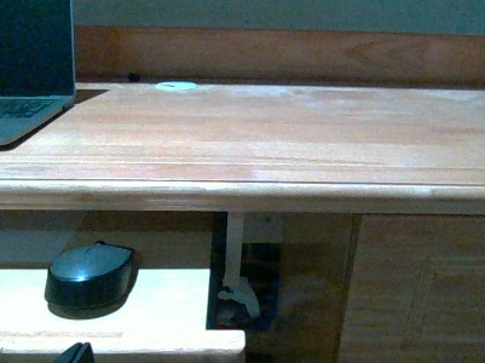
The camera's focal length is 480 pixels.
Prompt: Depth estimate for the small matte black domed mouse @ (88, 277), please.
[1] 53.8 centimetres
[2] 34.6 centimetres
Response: 2

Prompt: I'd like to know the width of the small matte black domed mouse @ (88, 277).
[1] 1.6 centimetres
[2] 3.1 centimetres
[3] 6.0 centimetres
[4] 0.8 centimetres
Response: 3

